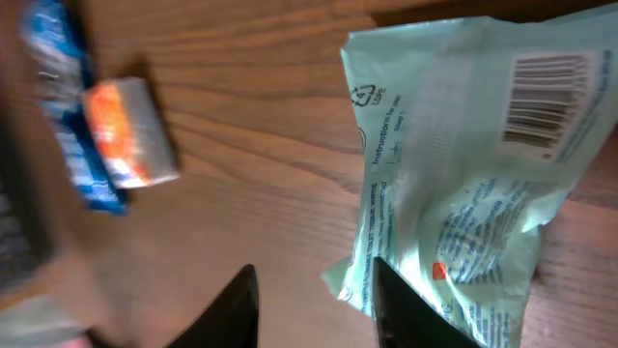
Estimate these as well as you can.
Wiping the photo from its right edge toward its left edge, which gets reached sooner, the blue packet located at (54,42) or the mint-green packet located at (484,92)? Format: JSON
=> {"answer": "the mint-green packet"}
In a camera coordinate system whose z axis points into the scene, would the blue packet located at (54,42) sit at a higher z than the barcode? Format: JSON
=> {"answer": "yes"}
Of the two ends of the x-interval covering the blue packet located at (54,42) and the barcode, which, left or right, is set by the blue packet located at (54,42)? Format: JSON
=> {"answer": "left"}
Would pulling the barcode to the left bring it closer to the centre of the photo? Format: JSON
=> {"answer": "yes"}
